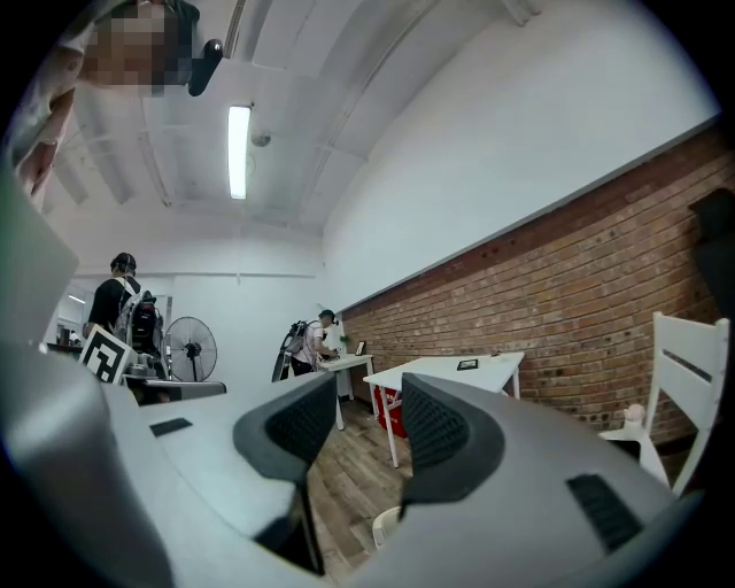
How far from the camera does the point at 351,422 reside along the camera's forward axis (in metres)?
1.715

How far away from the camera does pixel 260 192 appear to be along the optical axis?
2.126m

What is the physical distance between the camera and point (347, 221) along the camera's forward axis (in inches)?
90.31

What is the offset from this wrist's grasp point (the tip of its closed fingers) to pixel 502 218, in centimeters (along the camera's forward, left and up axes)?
(64.4, -70.8, 42.7)

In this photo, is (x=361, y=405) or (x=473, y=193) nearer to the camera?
(x=473, y=193)

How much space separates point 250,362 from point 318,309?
1302mm

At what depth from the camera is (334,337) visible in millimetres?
2691

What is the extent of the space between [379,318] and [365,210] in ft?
4.108

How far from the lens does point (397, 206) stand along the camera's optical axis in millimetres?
1435

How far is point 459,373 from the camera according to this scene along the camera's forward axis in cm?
74.6

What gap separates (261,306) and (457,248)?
8.507 feet

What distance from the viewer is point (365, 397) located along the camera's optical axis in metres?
2.157

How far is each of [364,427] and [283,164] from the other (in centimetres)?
327.6

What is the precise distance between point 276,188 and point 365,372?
2913mm

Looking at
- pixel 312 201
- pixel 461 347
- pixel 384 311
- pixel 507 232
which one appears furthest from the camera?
pixel 312 201

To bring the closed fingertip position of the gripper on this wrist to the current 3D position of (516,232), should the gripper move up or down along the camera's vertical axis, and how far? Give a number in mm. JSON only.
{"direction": "up", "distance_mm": 378}

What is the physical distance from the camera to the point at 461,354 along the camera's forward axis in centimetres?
109.5

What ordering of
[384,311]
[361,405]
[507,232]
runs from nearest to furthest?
[507,232] < [384,311] < [361,405]

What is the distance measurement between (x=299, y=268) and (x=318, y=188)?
131.2cm

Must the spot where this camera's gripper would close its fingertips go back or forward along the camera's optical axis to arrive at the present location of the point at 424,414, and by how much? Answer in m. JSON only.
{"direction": "back", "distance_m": 0.025}

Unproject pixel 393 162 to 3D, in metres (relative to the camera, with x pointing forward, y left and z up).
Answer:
(1.457, -0.221, 1.235)

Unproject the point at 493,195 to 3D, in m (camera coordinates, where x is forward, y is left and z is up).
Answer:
(0.772, -0.682, 0.519)

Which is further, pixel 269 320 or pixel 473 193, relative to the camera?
pixel 269 320

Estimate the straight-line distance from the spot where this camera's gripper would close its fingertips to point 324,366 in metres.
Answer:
1.892

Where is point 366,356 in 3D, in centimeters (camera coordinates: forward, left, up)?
(200.2, 4.5, -81.9)

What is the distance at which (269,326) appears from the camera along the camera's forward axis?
2.295 metres

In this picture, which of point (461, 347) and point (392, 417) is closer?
point (461, 347)
